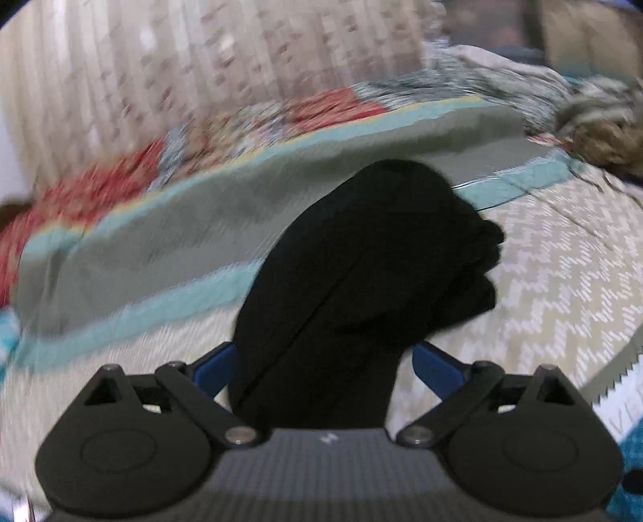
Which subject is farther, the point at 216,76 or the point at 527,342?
the point at 216,76

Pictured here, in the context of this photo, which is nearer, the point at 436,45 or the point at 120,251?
the point at 120,251

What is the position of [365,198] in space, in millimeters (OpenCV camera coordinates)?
(33, -73, 270)

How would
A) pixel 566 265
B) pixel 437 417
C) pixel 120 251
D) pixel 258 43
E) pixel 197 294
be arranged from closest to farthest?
pixel 437 417, pixel 566 265, pixel 197 294, pixel 120 251, pixel 258 43

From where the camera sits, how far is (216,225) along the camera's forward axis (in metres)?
0.528

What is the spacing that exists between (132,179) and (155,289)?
0.524m

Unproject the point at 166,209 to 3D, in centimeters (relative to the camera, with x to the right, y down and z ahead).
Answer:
(-32.8, -13.6, 53.2)

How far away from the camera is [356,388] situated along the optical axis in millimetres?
213

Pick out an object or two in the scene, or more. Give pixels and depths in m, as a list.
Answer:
- black pants (370, 257): 0.241 m

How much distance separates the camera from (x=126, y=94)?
2.716 feet

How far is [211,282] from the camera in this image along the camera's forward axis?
42.9cm

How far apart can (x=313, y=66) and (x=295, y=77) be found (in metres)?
0.090

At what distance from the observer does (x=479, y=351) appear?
8.88 inches

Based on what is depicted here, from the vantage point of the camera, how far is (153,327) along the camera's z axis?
1.253 feet

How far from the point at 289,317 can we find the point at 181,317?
0.237 meters

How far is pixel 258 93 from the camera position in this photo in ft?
3.394

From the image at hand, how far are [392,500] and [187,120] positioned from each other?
1298mm

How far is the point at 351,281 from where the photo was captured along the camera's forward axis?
23.4 centimetres
